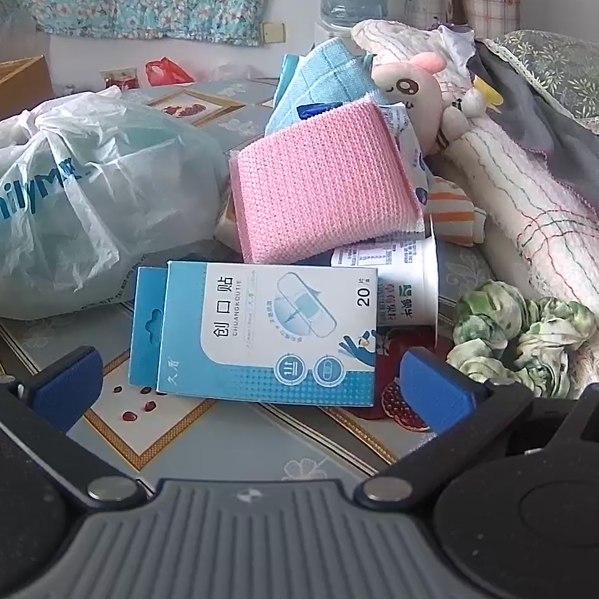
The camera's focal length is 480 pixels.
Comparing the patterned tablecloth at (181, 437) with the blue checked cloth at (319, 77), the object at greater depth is the blue checked cloth.
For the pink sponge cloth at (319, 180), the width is 12 cm.
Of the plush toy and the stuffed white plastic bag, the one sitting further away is the plush toy.
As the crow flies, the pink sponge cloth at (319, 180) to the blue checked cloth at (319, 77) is 13 cm.
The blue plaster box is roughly 7 cm across.
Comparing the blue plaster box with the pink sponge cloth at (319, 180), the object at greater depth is the pink sponge cloth.
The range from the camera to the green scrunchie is 24 cm.
